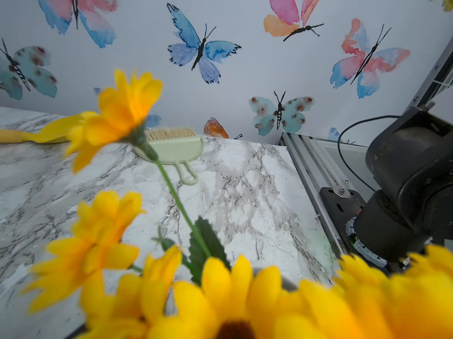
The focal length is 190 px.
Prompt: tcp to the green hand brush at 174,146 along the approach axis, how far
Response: roughly 10.2 in

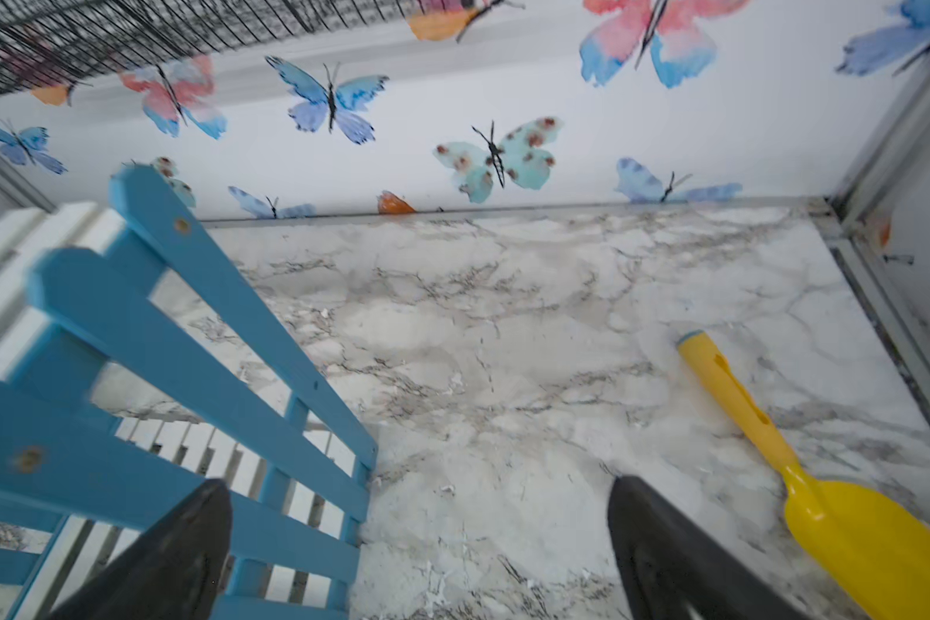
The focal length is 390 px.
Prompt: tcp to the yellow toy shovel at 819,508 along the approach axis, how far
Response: roughly 4.3 in

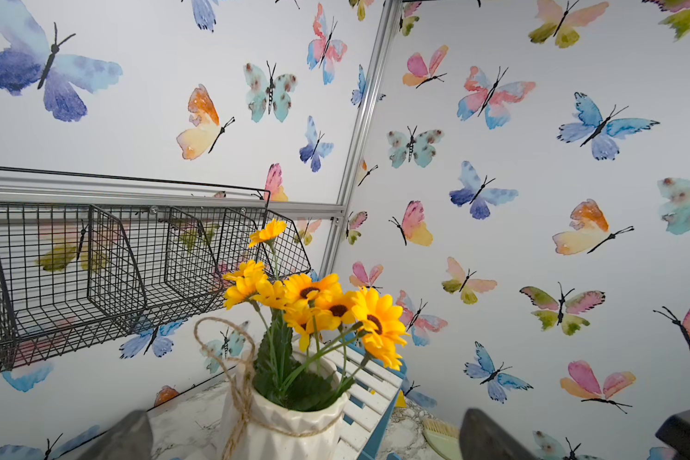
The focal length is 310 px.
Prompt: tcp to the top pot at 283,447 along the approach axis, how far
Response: roughly 2.5 in

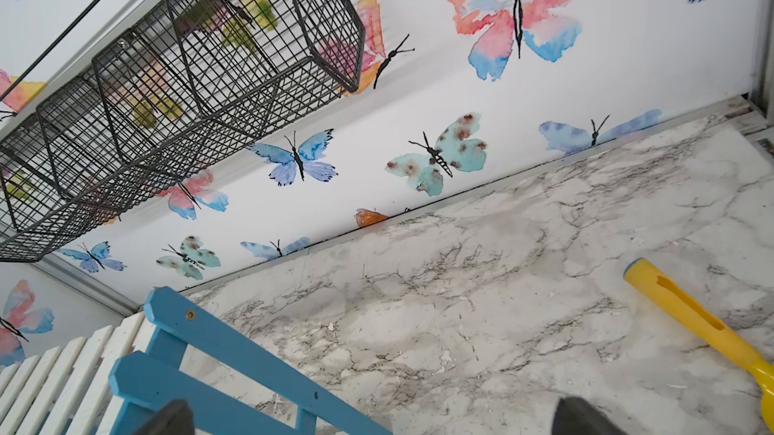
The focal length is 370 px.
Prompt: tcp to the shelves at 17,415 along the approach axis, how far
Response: roughly 4.0 in

